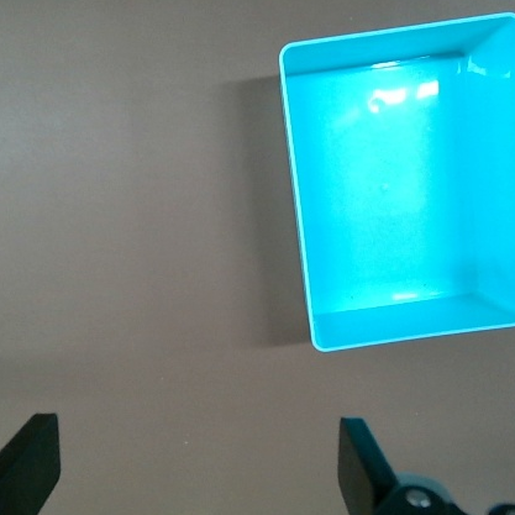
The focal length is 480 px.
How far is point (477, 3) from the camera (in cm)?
55.3
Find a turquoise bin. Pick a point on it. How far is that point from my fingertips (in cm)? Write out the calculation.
Where the fingertips would meet: at (203, 426), depth ≈ 16.4 cm
Turquoise bin: at (406, 117), depth ≈ 57.5 cm
Forward = object depth − fingertip depth = 57.5 − 16.4 = 41.1 cm
Right of the fingertips ≈ 21.8 cm
Down from the fingertips ≈ -22.2 cm
Total distance = √(forward² + right² + down²) = √(41.1² + 21.8² + (-22.2)²) = 51.5 cm
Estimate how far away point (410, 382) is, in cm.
62.9
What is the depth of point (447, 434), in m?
0.641
